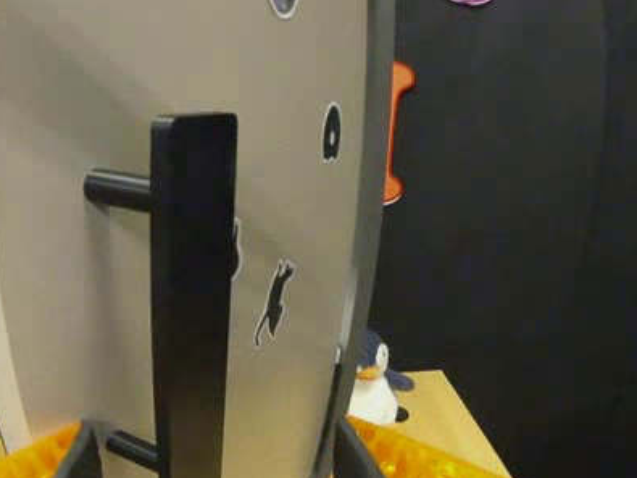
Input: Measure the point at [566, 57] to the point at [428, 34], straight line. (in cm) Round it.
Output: 30 cm
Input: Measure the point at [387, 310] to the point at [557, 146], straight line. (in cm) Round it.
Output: 48 cm
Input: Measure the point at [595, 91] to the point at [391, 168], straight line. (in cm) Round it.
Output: 47 cm
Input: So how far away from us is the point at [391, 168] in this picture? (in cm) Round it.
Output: 90 cm
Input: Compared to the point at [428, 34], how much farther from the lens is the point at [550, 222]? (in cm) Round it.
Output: 14 cm
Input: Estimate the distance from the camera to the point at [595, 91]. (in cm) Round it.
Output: 91 cm
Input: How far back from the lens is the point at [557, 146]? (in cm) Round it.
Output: 93 cm
